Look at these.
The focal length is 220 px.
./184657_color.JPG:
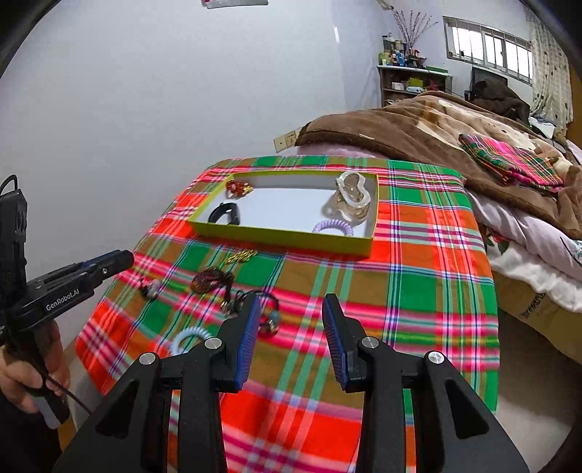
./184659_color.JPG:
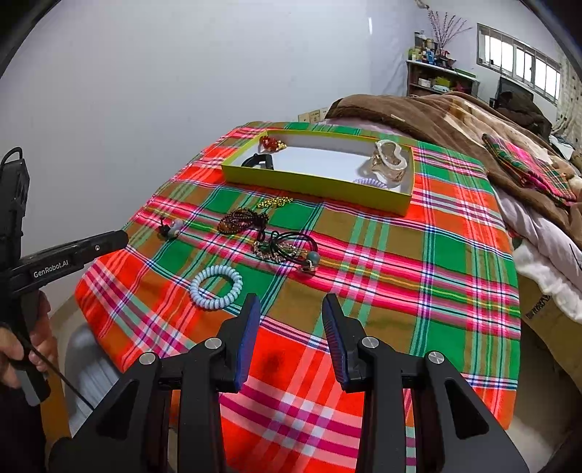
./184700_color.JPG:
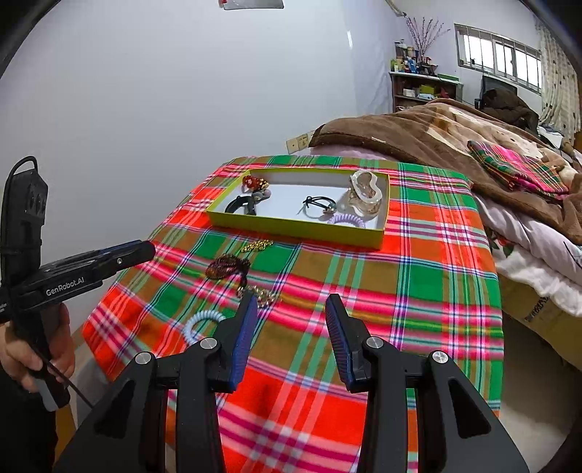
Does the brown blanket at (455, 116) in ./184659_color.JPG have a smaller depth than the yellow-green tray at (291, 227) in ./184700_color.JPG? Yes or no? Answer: no
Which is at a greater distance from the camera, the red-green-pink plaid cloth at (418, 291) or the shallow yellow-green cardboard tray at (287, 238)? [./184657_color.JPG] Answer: the shallow yellow-green cardboard tray
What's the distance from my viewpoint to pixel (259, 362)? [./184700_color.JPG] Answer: 19.2 cm
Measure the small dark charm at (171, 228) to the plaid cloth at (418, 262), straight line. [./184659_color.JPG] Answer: 29.9 cm
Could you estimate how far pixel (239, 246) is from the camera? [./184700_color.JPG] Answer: 32.0 cm
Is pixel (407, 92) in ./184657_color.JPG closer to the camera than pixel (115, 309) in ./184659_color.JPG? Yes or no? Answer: no
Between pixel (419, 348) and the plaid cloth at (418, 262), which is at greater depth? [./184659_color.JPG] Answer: the plaid cloth at (418, 262)
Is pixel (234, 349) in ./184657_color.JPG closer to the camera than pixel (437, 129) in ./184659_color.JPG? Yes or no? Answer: yes
